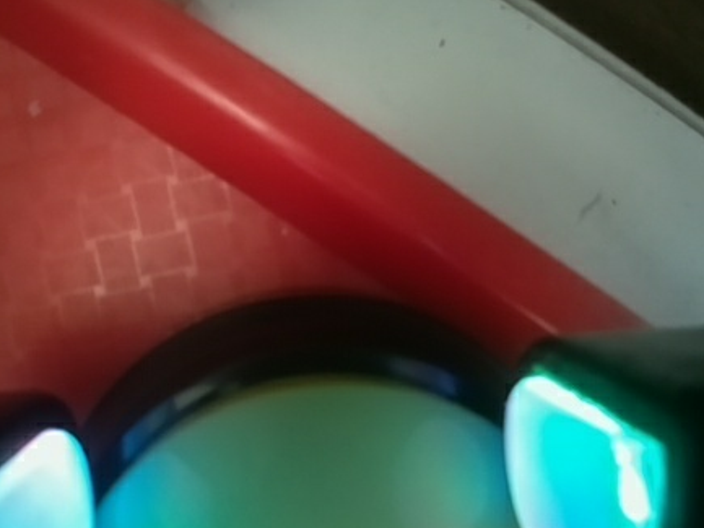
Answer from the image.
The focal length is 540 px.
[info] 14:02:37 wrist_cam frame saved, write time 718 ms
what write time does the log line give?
718 ms
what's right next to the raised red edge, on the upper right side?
a pale, whitish surface
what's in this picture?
a close-up of a red surface with a faint grid-like pattern and a raised glossy red edge, a pale surface beyond it, and a dark-rimmed round greenish thing between two glowing blue-green tips at the bottom.
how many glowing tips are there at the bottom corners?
two
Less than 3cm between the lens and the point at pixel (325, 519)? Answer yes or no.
no
